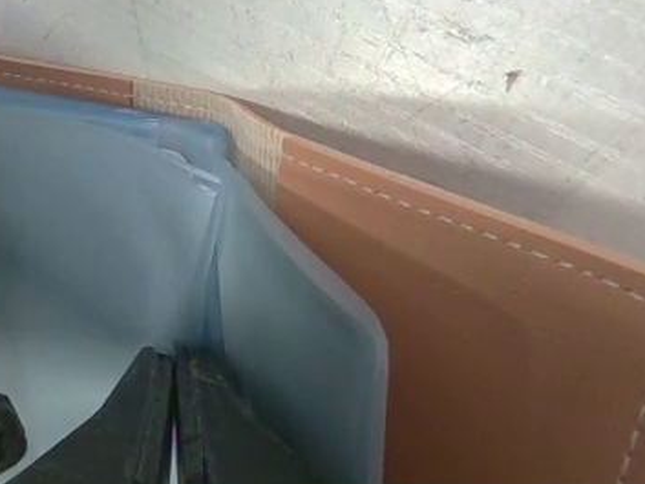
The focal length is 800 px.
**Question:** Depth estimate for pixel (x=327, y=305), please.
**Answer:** Around 117 mm.

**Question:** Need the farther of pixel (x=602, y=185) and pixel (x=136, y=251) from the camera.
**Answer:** The farther one is pixel (x=136, y=251).

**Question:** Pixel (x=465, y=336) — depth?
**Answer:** It's about 119 mm away.

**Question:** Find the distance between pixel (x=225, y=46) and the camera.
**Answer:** It's about 130 mm away.

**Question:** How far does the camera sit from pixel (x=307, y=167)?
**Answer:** Maybe 126 mm.

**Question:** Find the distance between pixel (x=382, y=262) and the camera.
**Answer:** Somewhere near 122 mm.

